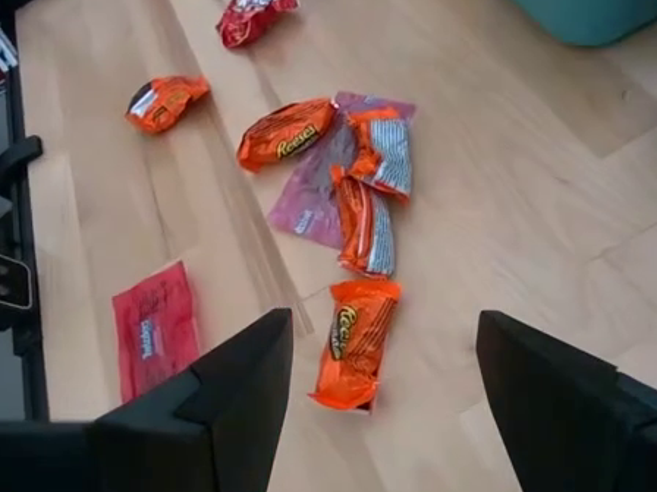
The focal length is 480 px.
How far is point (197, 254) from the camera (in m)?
0.327
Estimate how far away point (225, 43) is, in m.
0.410
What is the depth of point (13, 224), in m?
0.404
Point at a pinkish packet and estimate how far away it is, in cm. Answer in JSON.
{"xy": [302, 215], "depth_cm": 30.7}
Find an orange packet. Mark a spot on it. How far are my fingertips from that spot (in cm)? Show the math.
Where the fingertips would meet: pixel (388, 323), depth ≈ 10.9 cm
Orange packet: pixel (364, 297), depth ≈ 25.7 cm
Ahead = object depth - fingertip depth = 25.7 - 10.9 = 14.8 cm
Right of the fingertips ≈ 0.1 cm
Down from the fingertips ≈ 1.2 cm
Distance = √(ahead² + right² + down²) = √(14.8² + 0.1² + 1.2²) = 14.8 cm
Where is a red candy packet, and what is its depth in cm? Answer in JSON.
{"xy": [257, 5], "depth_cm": 39.2}
